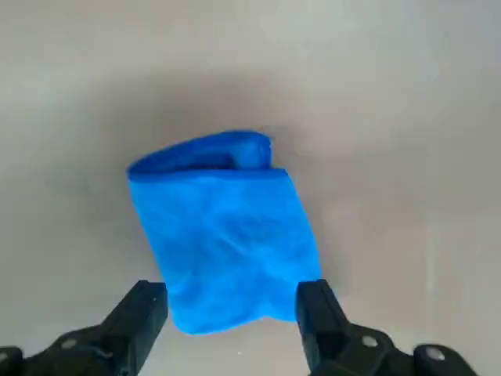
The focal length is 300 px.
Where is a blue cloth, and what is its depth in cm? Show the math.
Pixel: (223, 218)
Endpoints: (155, 259), (302, 209)
Size in pixels = √((302 - 155)² + (259 - 209)²) = 155 px
Actual size ≈ 11.0 cm
Distance = focal length × actual size / size in pixels = 300 × 11.0 / 155 = 21.3 cm
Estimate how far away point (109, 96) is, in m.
0.204
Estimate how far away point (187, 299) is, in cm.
23.1
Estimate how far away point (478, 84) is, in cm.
21.3
